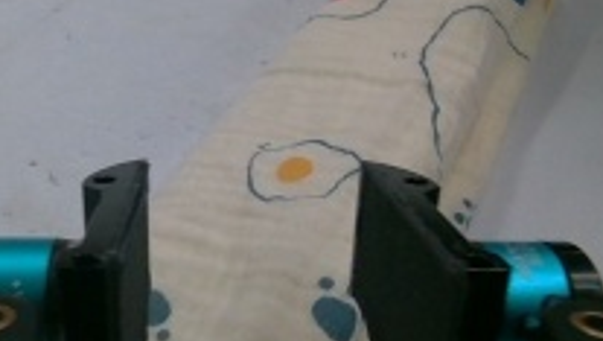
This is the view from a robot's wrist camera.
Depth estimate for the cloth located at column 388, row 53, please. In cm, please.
approximately 21.4 centimetres

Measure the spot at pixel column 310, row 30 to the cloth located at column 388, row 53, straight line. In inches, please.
approximately 1.2 inches

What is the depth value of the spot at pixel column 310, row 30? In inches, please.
approximately 9.0 inches

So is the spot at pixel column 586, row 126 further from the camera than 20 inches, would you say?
no

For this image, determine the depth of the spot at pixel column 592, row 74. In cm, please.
approximately 27.2 centimetres

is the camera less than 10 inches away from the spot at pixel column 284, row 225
yes

